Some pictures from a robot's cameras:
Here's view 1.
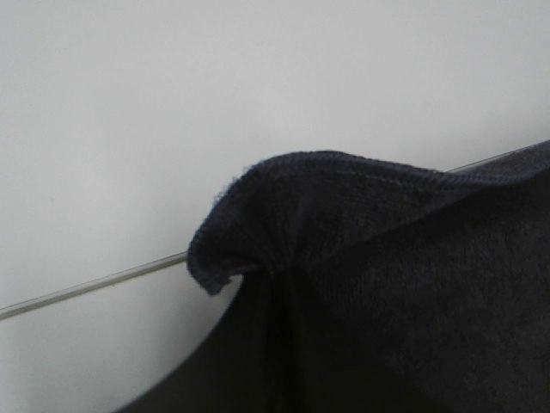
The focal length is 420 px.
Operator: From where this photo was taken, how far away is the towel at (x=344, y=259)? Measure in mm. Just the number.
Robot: 180
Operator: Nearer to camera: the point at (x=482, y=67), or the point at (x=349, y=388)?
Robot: point at (x=349, y=388)
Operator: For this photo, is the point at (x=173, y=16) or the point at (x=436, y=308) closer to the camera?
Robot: point at (x=436, y=308)
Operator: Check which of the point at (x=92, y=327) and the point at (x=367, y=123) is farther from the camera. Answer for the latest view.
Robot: point at (x=367, y=123)
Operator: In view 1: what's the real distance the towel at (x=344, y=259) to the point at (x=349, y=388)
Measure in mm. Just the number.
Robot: 117
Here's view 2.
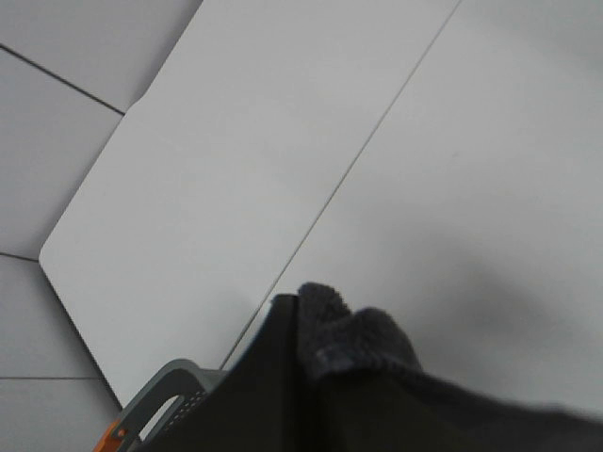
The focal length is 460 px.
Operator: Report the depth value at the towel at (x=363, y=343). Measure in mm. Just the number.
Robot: 91
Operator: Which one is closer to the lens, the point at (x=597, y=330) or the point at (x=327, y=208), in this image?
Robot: point at (x=597, y=330)
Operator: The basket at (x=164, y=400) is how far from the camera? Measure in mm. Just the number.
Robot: 518
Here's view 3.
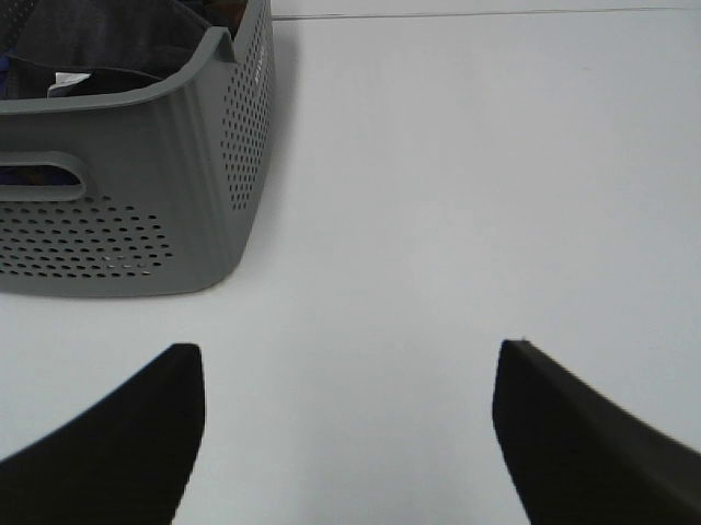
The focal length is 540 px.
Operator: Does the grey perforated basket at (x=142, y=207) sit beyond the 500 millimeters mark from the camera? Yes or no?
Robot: No.
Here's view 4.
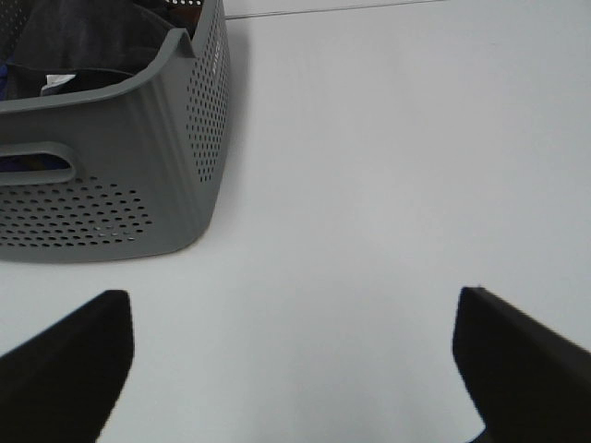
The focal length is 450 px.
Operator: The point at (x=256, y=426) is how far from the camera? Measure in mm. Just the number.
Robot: 331
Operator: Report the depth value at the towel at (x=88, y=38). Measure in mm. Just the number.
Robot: 499
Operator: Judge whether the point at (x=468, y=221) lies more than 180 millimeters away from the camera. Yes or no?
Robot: Yes.
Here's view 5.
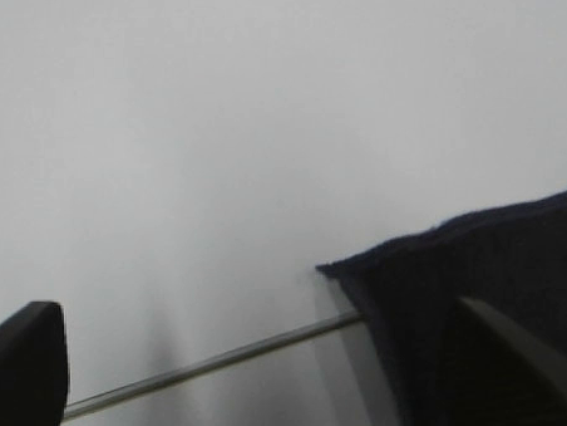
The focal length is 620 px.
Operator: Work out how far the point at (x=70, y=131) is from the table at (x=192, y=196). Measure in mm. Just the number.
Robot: 61
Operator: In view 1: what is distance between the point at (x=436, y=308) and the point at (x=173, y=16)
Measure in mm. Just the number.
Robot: 227
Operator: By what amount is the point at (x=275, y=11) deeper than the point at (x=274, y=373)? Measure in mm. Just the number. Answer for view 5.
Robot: 71
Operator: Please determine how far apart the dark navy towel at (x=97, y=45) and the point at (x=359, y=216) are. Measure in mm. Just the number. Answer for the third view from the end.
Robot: 280
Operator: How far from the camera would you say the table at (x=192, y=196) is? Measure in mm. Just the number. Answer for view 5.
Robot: 221
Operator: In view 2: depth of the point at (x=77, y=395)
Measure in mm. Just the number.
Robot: 841
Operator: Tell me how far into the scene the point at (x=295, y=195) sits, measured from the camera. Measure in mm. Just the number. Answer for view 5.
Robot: 218
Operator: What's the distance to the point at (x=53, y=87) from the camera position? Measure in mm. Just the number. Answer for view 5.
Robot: 252
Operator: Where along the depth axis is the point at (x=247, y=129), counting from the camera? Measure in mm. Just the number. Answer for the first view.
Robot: 225
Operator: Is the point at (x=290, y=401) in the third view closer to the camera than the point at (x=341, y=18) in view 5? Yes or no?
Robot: No.
